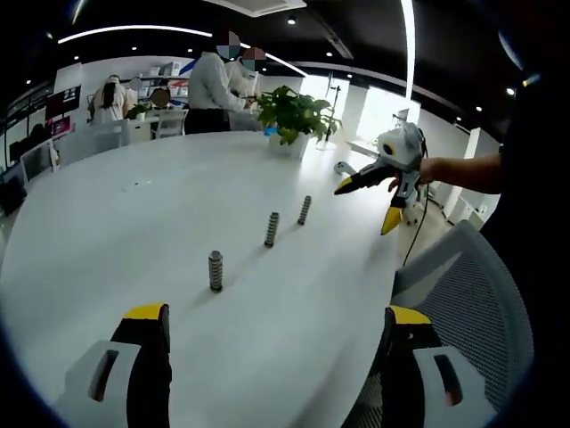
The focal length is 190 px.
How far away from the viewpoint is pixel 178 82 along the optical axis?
3.122 meters

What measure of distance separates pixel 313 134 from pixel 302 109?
0.126 m

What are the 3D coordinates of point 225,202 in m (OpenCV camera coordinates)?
(-0.115, -0.041, 0.378)

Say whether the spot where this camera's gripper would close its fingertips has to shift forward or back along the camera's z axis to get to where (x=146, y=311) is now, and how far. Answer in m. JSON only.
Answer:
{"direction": "back", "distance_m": 0.044}

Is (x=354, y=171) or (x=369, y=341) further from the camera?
(x=354, y=171)

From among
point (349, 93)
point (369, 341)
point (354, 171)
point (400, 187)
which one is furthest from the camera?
point (349, 93)

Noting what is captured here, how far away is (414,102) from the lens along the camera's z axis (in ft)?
10.225

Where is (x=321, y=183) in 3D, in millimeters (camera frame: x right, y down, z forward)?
(134, -130, 602)

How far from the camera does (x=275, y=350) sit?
159 mm

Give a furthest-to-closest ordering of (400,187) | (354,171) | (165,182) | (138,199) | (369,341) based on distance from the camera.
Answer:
1. (354,171)
2. (165,182)
3. (138,199)
4. (400,187)
5. (369,341)

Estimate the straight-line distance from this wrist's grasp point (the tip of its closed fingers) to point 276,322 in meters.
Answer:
0.089

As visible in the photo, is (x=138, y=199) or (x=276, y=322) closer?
(x=276, y=322)

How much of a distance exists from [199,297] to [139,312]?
13.2 centimetres

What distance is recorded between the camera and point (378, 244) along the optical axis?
1.181 feet

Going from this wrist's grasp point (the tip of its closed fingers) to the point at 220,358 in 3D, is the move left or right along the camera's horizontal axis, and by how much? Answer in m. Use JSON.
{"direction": "left", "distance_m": 0.062}

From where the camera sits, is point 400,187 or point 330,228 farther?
point 330,228

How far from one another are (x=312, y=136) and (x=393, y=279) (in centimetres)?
68.7

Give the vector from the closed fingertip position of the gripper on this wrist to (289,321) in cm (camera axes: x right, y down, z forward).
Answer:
(0.5, 5.2, 7.6)

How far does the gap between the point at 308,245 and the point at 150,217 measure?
0.290m

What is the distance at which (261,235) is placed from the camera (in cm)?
31.1

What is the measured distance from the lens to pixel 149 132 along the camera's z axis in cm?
190.6

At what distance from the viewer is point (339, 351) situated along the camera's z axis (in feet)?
0.540

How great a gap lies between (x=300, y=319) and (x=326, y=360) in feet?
0.191

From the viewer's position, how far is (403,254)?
173.9 centimetres

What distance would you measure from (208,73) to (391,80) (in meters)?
4.630

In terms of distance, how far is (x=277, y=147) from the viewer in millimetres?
799

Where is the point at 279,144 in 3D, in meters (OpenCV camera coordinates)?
(-0.009, -0.345, 0.790)
